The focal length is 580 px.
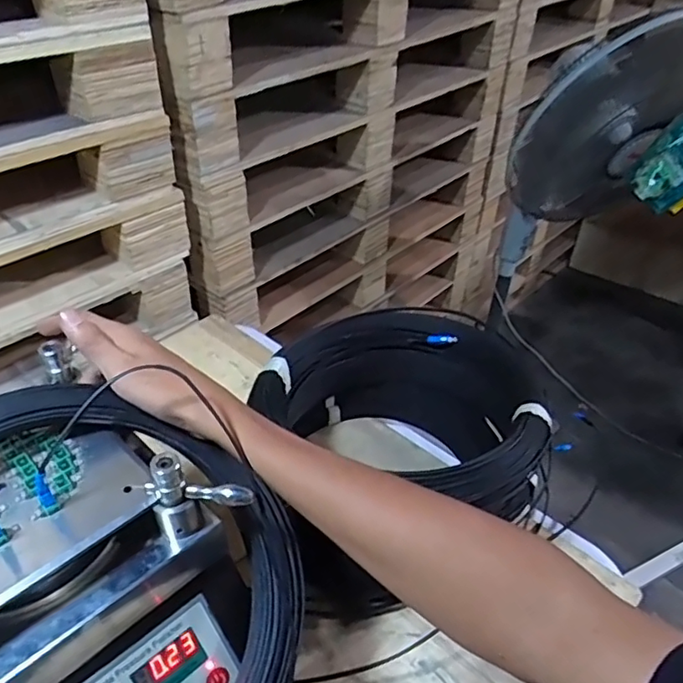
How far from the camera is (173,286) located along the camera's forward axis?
1056 millimetres

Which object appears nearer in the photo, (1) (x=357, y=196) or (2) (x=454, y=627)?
(2) (x=454, y=627)

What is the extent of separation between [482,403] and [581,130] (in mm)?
759

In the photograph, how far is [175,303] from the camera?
42.13 inches

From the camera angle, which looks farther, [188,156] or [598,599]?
[188,156]

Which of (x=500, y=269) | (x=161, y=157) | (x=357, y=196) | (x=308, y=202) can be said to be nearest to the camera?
(x=161, y=157)

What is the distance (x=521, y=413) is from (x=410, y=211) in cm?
103.1

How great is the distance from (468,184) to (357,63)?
2.143 feet

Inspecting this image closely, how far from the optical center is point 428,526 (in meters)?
0.353

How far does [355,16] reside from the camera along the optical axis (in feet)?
3.863

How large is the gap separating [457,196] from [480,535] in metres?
1.508

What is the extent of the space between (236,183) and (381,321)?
46.0 centimetres

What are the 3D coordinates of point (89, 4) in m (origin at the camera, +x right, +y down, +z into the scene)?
(-0.335, -0.443, 0.785)

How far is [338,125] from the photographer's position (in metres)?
1.286

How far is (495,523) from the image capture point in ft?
1.153

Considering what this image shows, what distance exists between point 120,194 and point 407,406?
1.832 ft

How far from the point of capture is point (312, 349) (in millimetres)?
731

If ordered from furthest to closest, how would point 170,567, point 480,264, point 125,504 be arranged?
point 480,264
point 170,567
point 125,504

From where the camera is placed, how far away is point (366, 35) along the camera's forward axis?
1184 mm

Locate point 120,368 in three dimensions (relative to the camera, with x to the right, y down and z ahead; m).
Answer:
(-0.160, 0.020, 0.408)

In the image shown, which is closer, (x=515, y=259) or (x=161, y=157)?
(x=161, y=157)

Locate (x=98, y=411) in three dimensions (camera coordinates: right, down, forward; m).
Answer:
(-0.182, 0.052, 0.419)

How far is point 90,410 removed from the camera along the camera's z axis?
0.418 meters
